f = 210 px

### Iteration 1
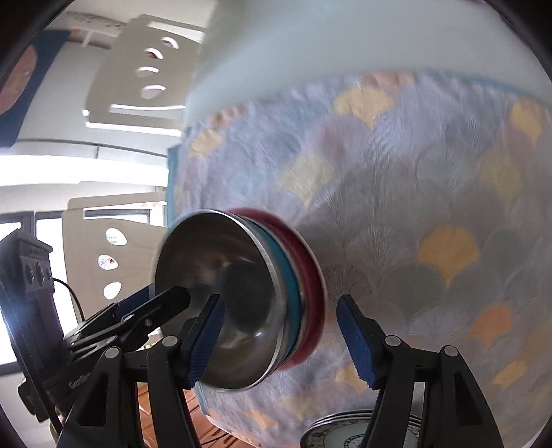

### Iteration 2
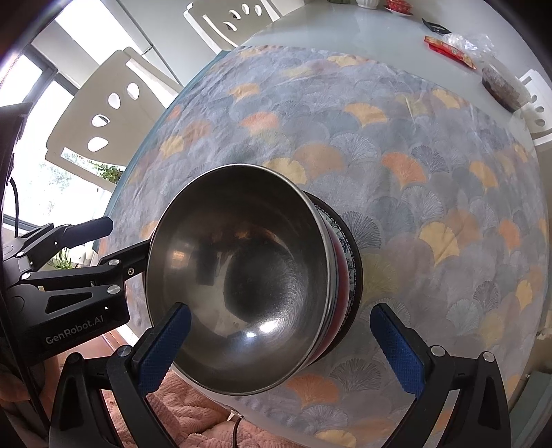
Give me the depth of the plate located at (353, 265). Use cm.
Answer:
The plate located at (353, 265) sits about 17.3 cm away.
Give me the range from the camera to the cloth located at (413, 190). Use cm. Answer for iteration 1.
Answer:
That's 14.3 cm.
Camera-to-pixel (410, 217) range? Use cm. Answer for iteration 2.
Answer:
Depth: 19.4 cm.
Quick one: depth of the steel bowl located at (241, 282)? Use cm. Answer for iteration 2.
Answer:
About 14.9 cm.
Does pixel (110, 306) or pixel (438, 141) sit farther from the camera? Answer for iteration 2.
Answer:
That's pixel (438, 141).
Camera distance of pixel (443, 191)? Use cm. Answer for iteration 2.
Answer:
19.0 cm from the camera.
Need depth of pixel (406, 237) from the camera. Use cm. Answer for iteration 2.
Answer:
Depth: 19.1 cm.
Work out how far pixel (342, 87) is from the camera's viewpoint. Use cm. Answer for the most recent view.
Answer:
That's 24.4 cm.
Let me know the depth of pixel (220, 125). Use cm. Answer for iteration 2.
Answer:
The camera is 26.4 cm from pixel (220, 125).
